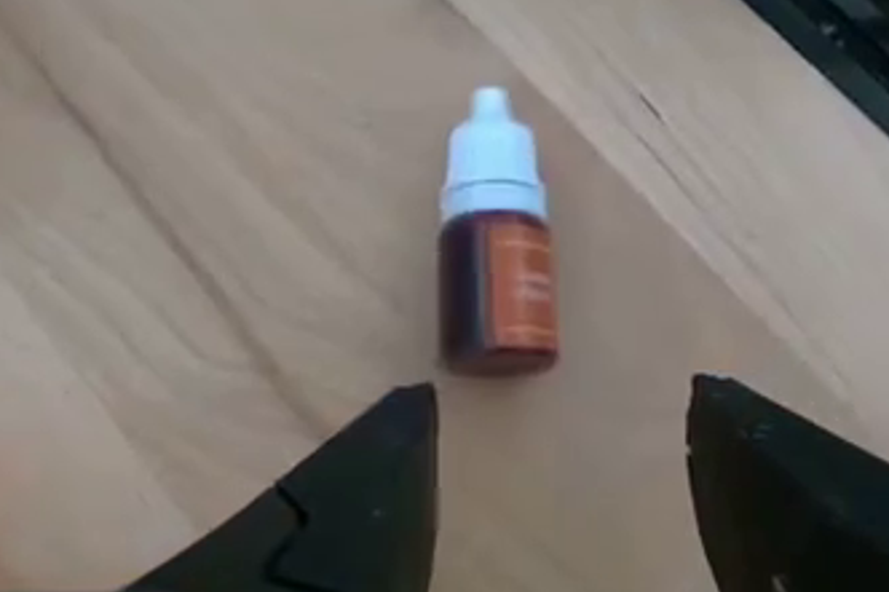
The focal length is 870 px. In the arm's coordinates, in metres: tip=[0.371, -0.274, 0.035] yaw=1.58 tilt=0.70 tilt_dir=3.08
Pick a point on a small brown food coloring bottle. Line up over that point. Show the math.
Small brown food coloring bottle: at (496, 261)
Spot straight below the gripper: (527, 438)
Offset right in the picture ~ -0.006 m
Offset up in the picture ~ 0.025 m
Picture right, in the arm's axes = (cos(yaw), sin(yaw)) = (cos(1.58), sin(1.58)) = (-0.009, 1.000)
Picture up, in the arm's axes = (-sin(yaw), cos(yaw)) = (-1.000, -0.009)
Move = offset right * picture right + offset up * picture up = -0.006 * (-0.009, 1.000) + 0.025 * (-1.000, -0.009) = (-0.025, -0.006) m
New position = tip + move = (0.371, -0.274) + (-0.025, -0.006) = (0.346, -0.280) m
Length of the move = sqrt((-0.025)**2 + (-0.006)**2) = 0.026 m
Lined up already (within 0.02 m)? 0.026 >= 0.02, so no
